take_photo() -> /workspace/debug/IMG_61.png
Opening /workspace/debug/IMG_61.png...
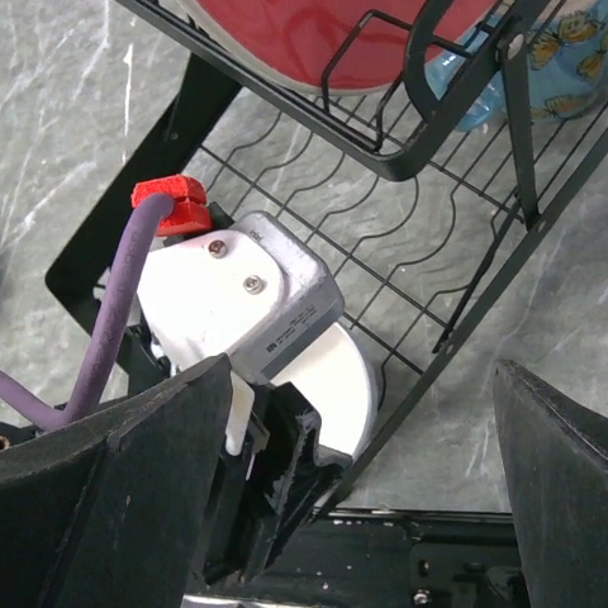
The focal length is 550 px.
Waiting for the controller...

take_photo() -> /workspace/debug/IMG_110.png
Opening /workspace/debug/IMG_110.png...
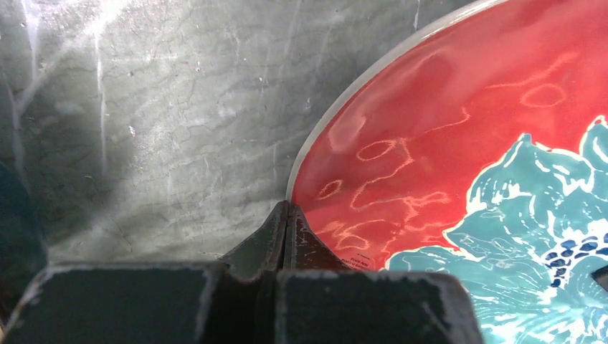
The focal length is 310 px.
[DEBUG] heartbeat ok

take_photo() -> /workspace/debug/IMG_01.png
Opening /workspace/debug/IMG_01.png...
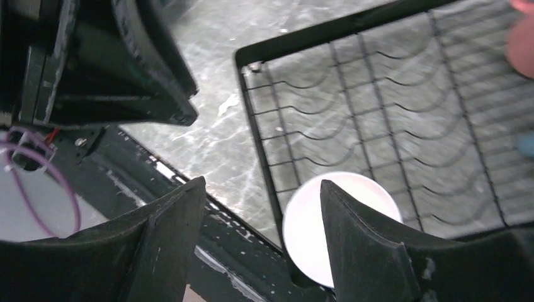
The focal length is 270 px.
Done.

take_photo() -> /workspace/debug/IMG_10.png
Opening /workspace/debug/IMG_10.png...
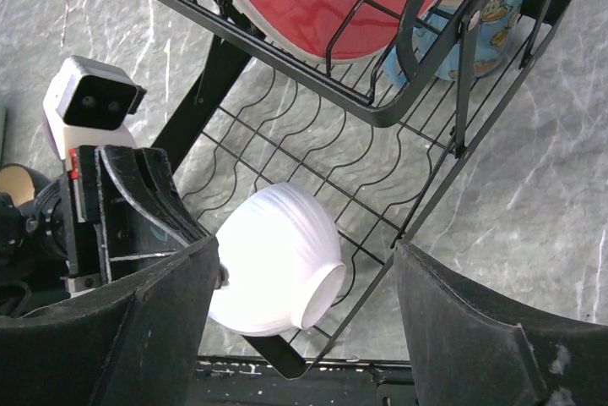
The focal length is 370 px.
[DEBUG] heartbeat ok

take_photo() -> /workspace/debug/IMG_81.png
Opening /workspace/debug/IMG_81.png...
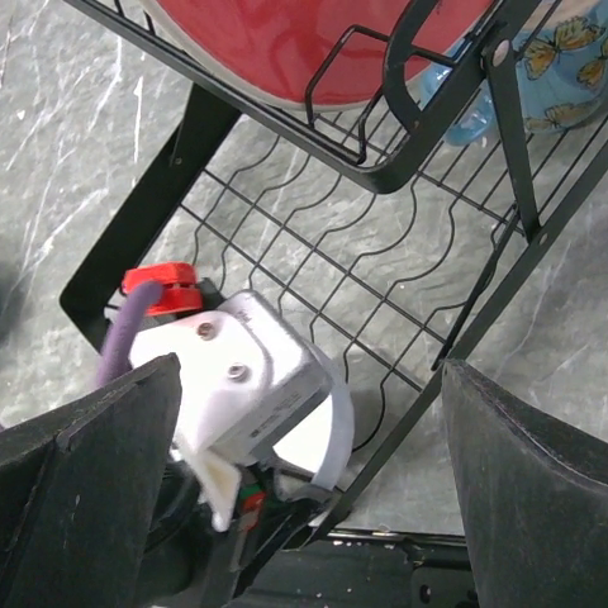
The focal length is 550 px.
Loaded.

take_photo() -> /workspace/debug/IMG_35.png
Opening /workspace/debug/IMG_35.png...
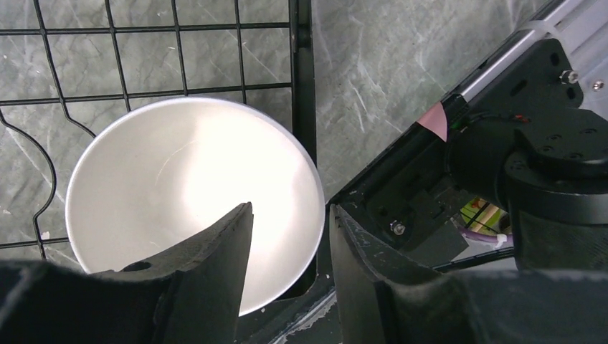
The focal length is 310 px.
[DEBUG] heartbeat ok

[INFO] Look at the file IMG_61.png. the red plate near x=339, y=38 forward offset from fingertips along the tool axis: 8.2 cm
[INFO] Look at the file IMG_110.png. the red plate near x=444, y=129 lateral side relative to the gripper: right
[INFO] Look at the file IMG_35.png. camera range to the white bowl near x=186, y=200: 19.4 cm
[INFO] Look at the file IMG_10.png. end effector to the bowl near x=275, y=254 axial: 4.1 cm
